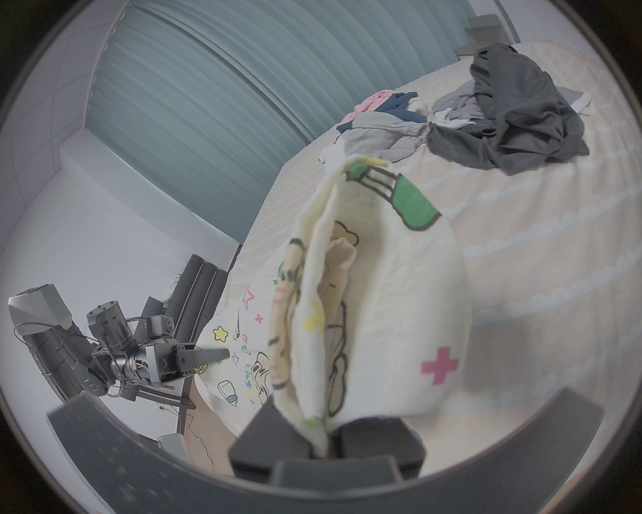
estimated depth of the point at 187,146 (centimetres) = 121
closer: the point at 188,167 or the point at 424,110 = point at 424,110
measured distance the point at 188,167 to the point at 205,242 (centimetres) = 90
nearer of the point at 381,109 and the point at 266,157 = point at 381,109
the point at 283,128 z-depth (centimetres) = 117
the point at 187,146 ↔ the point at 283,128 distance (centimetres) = 97
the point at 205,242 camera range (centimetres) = 189
